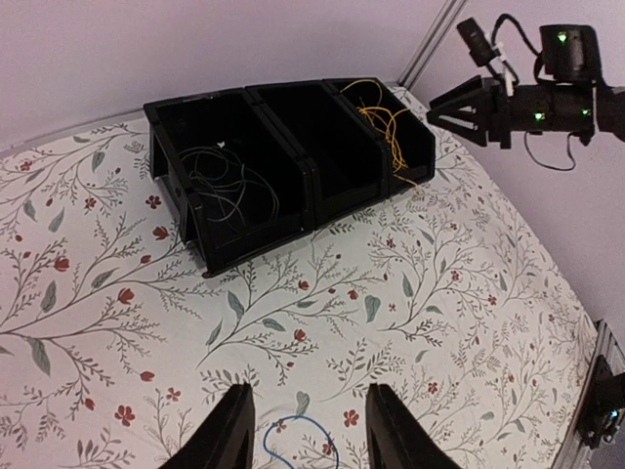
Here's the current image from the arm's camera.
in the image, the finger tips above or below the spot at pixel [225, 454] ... above
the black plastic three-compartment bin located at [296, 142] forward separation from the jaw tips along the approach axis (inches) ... 10.8
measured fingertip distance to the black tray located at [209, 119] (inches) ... 13.2
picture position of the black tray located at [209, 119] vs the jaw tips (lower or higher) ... higher
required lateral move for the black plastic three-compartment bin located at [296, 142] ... left
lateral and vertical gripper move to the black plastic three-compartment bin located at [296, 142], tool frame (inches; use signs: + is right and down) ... (-0.6, -1.0)
